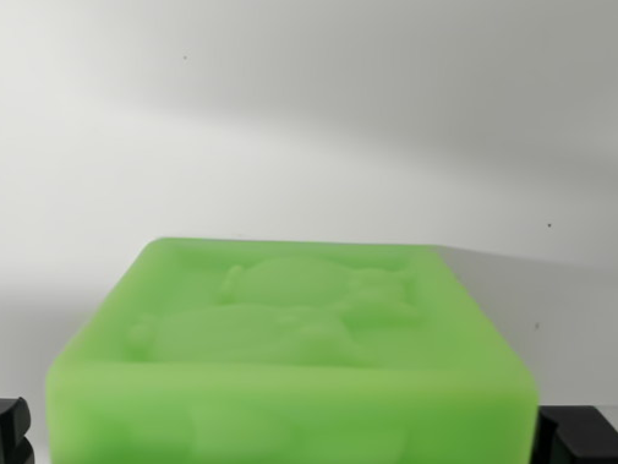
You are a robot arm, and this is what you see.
<question>Find the depth of point [541, 196]. (in millimetres)</question>
<answer>113 millimeters.</answer>
<question>Find the depth of point [375, 235]. (in millimetres)</question>
<answer>115 millimeters.</answer>
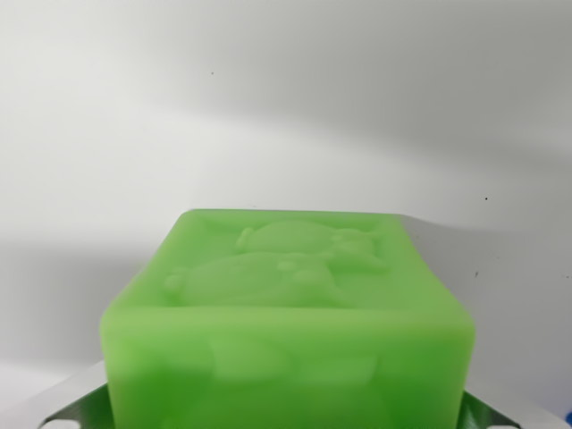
<question>Find the depth of point [144, 287]. (in millimetres)</question>
<answer>74 millimeters.</answer>
<question>Find the depth of point [350, 284]. (in millimetres)</question>
<answer>79 millimeters.</answer>
